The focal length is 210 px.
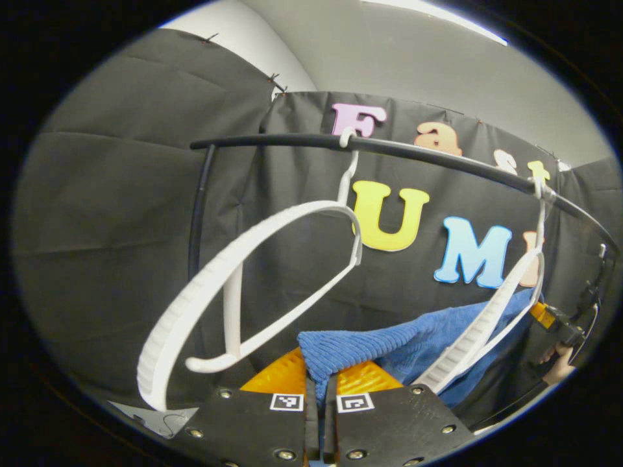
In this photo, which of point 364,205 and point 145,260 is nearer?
point 145,260

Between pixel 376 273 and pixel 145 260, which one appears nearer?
pixel 145 260

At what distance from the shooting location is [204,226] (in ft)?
2.617

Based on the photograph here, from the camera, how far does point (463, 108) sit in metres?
1.583

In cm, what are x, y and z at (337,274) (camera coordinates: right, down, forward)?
(10.7, 19.3, 84.5)

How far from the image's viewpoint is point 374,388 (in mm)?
68

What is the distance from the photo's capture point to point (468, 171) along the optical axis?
163 mm

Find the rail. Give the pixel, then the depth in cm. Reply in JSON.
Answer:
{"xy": [422, 155], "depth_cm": 17.9}

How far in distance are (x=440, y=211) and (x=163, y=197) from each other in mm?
1117

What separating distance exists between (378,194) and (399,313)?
1.930 ft

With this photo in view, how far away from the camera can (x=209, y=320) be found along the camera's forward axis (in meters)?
0.829

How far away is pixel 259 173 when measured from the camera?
3.125 feet

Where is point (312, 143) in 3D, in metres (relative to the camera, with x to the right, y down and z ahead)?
(0.000, -0.117, 0.218)

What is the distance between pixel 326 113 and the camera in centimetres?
93.1

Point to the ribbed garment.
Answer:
(358,344)

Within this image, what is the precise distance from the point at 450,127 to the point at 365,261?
92.0 cm

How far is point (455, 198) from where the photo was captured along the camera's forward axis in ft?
2.460

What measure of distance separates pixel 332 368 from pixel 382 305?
2.638 feet

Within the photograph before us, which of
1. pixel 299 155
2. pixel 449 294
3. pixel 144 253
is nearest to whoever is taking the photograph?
pixel 144 253
